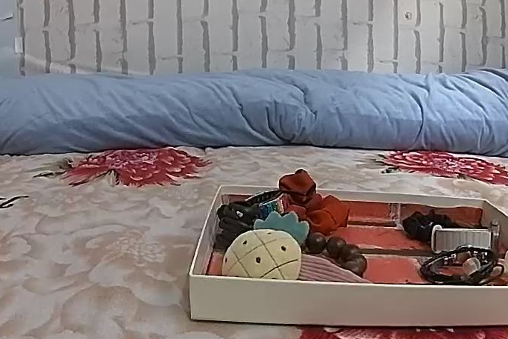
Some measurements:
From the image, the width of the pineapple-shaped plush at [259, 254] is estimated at 5.5 centimeters.
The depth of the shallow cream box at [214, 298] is 31.5 centimeters.
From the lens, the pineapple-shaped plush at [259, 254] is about 33.1 centimeters away.
